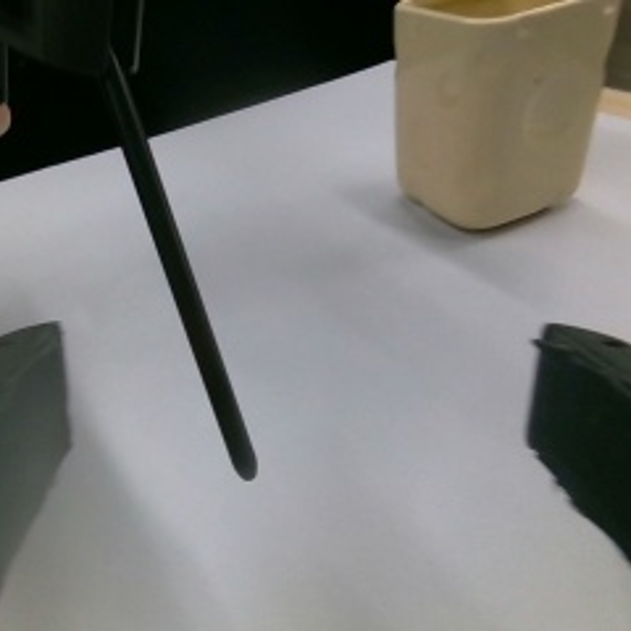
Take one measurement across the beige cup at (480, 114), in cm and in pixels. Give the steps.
Real size ≈ 9.4 cm
Endpoints: (398, 114), (592, 114)
Size in pixels = 592 − 398 = 194 px
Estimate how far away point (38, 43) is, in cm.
10.9
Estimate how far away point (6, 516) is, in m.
0.077
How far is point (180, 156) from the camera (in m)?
0.474
